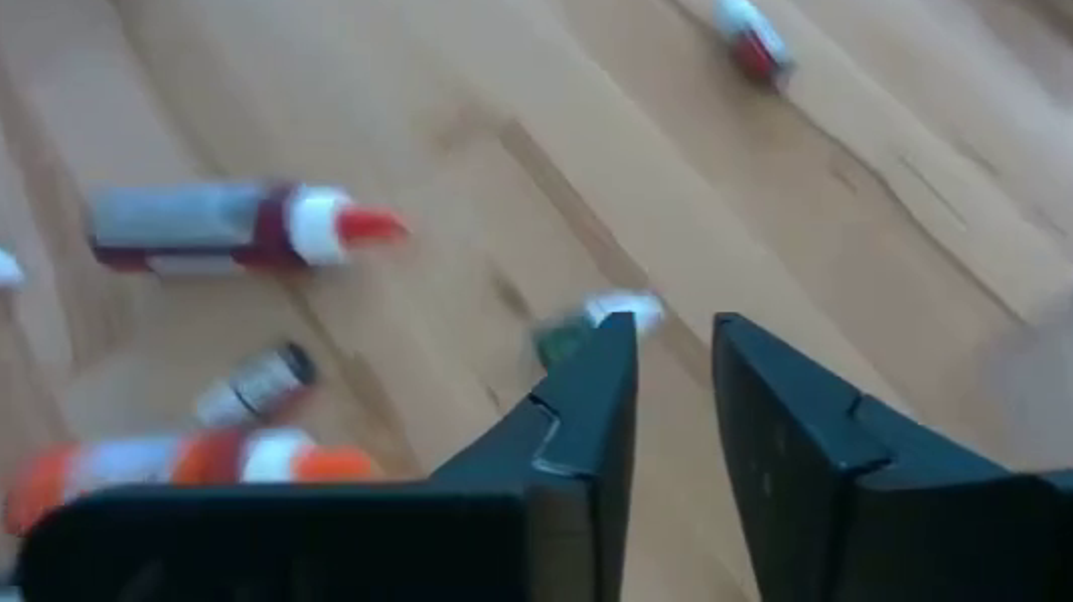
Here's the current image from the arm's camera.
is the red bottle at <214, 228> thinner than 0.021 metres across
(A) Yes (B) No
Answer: B
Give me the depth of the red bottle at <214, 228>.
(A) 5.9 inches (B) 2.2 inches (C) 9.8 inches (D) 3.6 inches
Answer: C
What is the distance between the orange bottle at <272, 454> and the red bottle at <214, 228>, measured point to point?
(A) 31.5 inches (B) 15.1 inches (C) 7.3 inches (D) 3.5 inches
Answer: D
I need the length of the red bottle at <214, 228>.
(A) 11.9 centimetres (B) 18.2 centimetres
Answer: A
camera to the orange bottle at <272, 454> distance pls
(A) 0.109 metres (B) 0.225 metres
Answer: B
